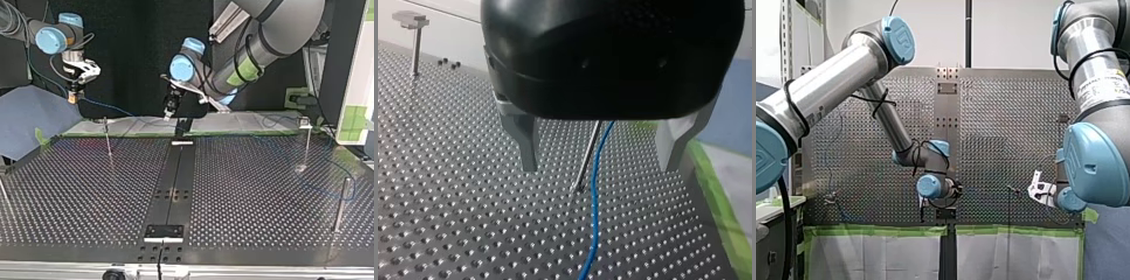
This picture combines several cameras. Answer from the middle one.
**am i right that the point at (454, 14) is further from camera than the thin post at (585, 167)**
Yes.

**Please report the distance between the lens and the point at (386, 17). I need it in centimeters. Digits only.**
124.8

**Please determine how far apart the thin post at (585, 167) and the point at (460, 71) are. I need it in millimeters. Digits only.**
449

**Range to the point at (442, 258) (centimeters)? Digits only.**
30.3

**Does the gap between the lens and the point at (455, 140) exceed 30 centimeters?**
Yes.

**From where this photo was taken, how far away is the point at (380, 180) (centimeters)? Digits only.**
37.5

